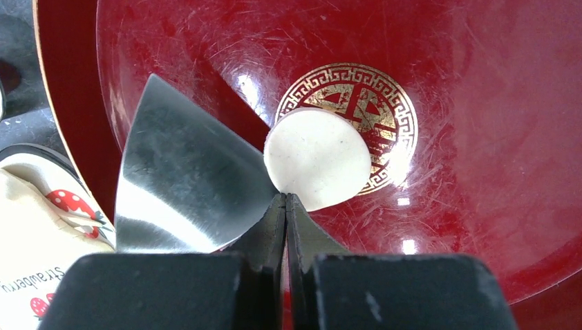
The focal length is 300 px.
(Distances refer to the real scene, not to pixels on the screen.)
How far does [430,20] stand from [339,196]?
3.49 inches

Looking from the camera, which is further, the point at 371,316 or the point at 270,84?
the point at 270,84

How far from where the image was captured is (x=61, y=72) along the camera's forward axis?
0.493 feet

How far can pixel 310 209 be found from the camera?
0.162 metres

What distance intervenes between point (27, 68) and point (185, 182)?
0.131 m

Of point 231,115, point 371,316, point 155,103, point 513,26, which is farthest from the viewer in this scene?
point 231,115

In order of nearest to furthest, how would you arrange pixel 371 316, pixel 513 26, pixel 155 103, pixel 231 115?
pixel 371 316 → pixel 513 26 → pixel 155 103 → pixel 231 115

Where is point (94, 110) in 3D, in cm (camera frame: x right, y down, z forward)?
(-11.4, -3.2, 17.1)

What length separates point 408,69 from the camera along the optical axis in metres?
0.130

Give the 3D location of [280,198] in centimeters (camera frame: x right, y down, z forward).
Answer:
(-0.5, 1.5, 13.5)

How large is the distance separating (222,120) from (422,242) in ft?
0.428

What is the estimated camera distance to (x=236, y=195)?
0.491 ft

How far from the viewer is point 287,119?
14.6 cm

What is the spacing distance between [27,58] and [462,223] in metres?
0.263

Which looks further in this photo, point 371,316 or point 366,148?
point 366,148

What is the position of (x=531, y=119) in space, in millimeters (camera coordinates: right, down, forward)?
(103, -20, 127)

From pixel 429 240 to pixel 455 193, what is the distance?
0.106 feet

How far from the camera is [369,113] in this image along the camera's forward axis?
0.142m

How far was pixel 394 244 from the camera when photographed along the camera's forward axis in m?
0.172

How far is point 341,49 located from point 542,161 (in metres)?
0.103

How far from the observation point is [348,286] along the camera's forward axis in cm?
3.2

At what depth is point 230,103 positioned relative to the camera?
156mm

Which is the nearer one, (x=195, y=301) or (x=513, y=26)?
(x=195, y=301)
